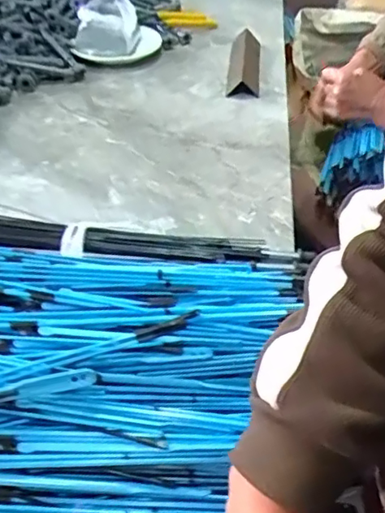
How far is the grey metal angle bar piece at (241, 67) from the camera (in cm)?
91.5
